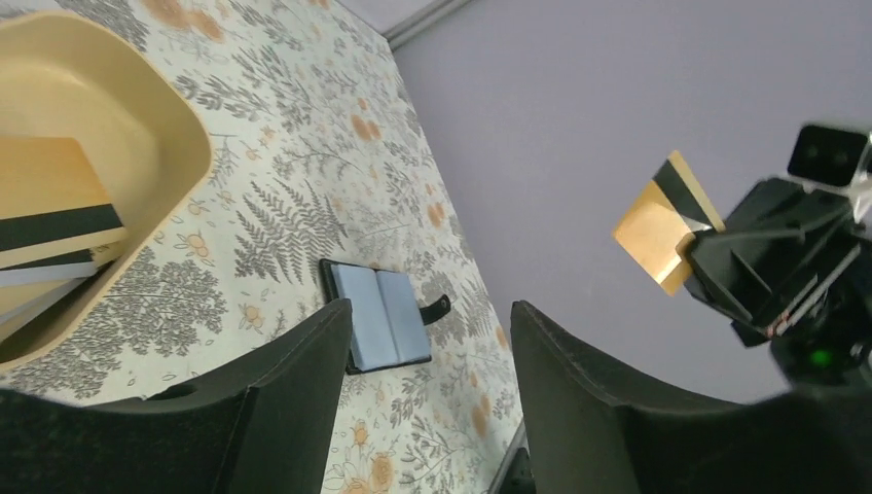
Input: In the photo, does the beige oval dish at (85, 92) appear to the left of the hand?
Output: yes
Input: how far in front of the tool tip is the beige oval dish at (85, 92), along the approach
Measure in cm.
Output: 14.9
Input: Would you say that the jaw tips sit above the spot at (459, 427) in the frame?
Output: yes
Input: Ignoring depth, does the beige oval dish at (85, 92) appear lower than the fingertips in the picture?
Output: no
